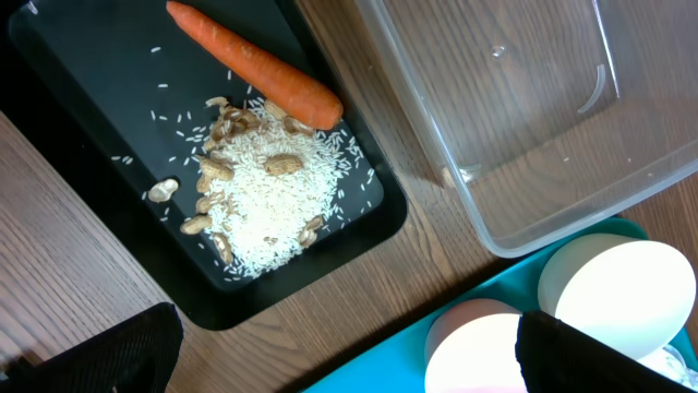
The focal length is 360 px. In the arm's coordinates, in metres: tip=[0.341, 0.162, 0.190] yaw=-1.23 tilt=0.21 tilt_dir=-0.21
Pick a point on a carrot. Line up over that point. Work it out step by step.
Carrot: pixel (289, 87)
Spot straight below the gripper: (322, 174)
Gap right in the picture: about -0.022 m
Gap up in the picture: about 0.064 m
Picture right, in the arm's axes = (cos(yaw), sin(yaw)) = (cos(-1.23), sin(-1.23)) = (0.334, -0.942)
Picture up, in the arm's axes = (-sin(yaw), cos(yaw)) = (0.942, 0.334)
Move = gap right * picture right + gap up * picture up = -0.022 * (0.334, -0.942) + 0.064 * (0.942, 0.334) = (0.053, 0.042) m
New position = tip + move = (0.341, 0.162) + (0.053, 0.042) = (0.394, 0.204) m
Distance to move = sqrt(0.053^2 + 0.042^2) = 0.068 m
Lined up already (within 0.02 m)? 0.068 >= 0.02, so no
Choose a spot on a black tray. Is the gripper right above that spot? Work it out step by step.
Black tray: pixel (73, 107)
Spot straight below the gripper: (322, 174)
Gap right in the picture: about -0.177 m
Gap up in the picture: about 0.050 m
Picture right, in the arm's axes = (cos(yaw), sin(yaw)) = (cos(-1.23), sin(-1.23)) = (0.334, -0.942)
Picture up, in the arm's axes = (-sin(yaw), cos(yaw)) = (0.942, 0.334)
Move = gap right * picture right + gap up * picture up = -0.177 * (0.334, -0.942) + 0.050 * (0.942, 0.334) = (-0.012, 0.183) m
New position = tip + move = (0.341, 0.162) + (-0.012, 0.183) = (0.329, 0.345) m
Distance to move = sqrt((-0.012)^2 + 0.183^2) = 0.183 m
Lined up (within 0.02 m)? 0.183 >= 0.02, so no
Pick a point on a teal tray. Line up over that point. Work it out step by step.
Teal tray: pixel (386, 370)
Spot straight below the gripper: (322, 174)
Gap right in the picture: about 0.060 m
Gap up in the picture: about -0.197 m
Picture right, in the arm's axes = (cos(yaw), sin(yaw)) = (cos(-1.23), sin(-1.23)) = (0.334, -0.942)
Picture up, in the arm's axes = (-sin(yaw), cos(yaw)) = (0.942, 0.334)
Move = gap right * picture right + gap up * picture up = 0.060 * (0.334, -0.942) + (-0.197) * (0.942, 0.334) = (-0.166, -0.122) m
New position = tip + move = (0.341, 0.162) + (-0.166, -0.122) = (0.175, 0.040) m
Distance to move = sqrt((-0.166)^2 + (-0.122)^2) = 0.206 m
Lined up already (within 0.02 m)? 0.206 >= 0.02, so no
